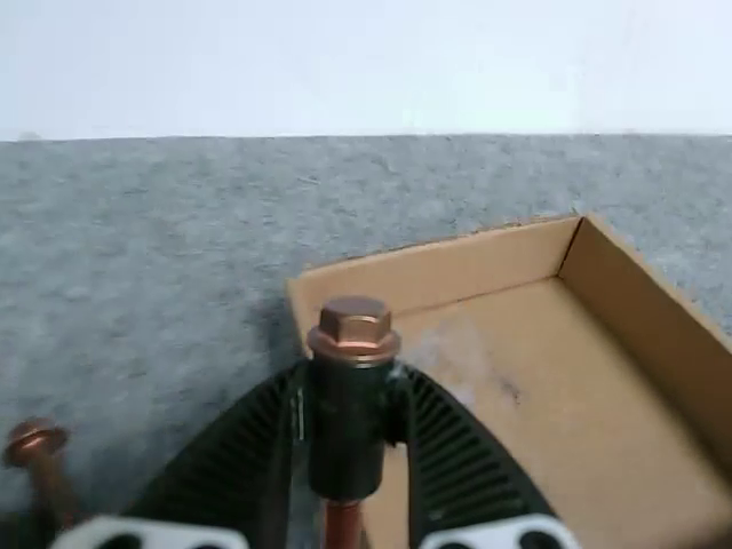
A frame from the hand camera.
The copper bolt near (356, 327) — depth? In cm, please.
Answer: 11.1cm
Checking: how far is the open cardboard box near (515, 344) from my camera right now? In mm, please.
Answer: 253mm
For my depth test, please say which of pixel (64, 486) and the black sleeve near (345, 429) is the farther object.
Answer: pixel (64, 486)
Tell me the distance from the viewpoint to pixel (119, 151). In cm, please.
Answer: 37.8cm
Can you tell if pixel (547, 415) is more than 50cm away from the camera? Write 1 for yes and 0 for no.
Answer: 0
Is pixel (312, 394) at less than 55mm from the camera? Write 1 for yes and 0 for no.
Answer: 0
